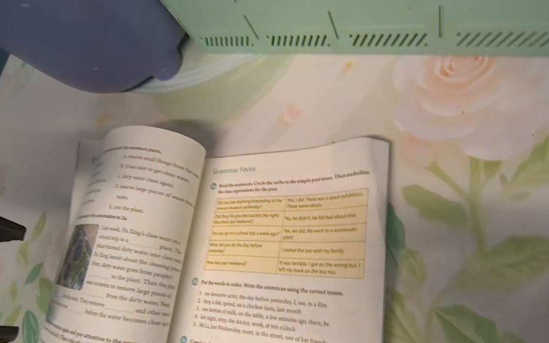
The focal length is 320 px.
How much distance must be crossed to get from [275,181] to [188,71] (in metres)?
0.176

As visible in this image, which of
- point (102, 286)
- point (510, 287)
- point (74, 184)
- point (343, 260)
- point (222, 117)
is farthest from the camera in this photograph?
point (74, 184)

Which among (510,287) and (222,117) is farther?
(222,117)

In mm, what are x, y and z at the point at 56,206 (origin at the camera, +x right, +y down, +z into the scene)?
(-241, 40, 389)

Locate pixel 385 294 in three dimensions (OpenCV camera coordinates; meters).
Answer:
(0.073, 0.074, 0.196)

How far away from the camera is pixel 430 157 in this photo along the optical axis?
0.220m

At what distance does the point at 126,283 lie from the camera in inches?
9.32

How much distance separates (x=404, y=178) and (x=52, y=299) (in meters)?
0.279

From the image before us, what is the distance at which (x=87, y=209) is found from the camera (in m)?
0.272

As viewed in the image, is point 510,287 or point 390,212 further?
point 390,212

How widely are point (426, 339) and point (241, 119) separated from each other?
0.228 m

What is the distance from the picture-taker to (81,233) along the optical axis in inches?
10.36

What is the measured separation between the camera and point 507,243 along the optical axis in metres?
0.178

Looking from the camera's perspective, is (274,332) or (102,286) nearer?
(274,332)

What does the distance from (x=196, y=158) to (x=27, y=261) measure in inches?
9.86

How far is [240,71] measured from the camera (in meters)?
0.339

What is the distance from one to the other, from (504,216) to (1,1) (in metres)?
0.383

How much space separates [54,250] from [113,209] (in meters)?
0.165

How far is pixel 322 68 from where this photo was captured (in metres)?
0.295

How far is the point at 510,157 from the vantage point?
0.197 meters

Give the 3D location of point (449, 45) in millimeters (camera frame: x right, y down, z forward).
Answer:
(129, -84, 239)

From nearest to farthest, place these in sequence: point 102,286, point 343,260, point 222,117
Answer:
1. point 343,260
2. point 102,286
3. point 222,117

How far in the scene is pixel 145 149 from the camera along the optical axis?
10.68 inches
